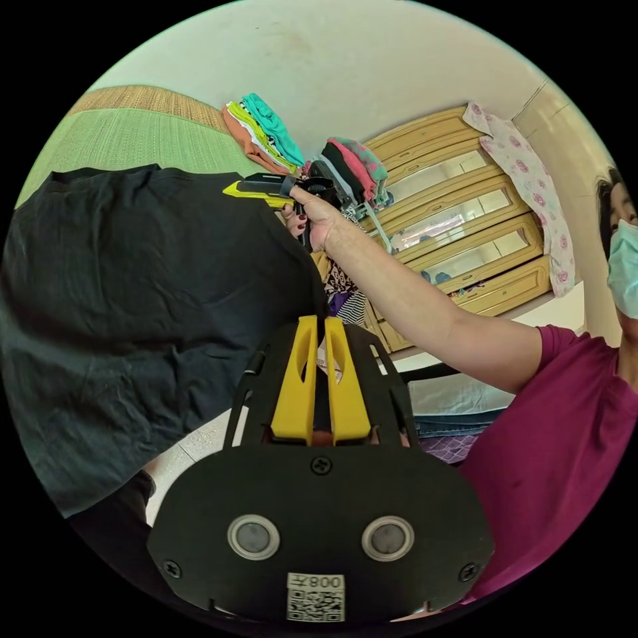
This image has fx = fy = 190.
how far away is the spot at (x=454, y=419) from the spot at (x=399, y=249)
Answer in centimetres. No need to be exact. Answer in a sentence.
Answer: The spot at (x=454, y=419) lies at a distance from the spot at (x=399, y=249) of about 149 cm.
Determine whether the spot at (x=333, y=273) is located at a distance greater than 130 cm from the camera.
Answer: Nope
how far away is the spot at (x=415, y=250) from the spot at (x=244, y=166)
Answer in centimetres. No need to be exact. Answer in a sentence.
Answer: Between the spot at (x=244, y=166) and the spot at (x=415, y=250), the distance is 154 cm.
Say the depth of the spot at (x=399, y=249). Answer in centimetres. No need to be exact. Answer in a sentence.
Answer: From the lens, the spot at (x=399, y=249) is about 160 cm away.
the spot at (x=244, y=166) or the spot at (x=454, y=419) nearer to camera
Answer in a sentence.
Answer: For the spot at (x=244, y=166) versus the spot at (x=454, y=419), closer to the camera is the spot at (x=244, y=166).
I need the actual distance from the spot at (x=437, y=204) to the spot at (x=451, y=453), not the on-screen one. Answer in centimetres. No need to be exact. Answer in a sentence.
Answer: A straight line from the spot at (x=437, y=204) to the spot at (x=451, y=453) would be 185 cm long.
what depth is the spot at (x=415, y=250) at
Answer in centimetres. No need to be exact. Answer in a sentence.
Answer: The distance from the camera to the spot at (x=415, y=250) is 153 cm.
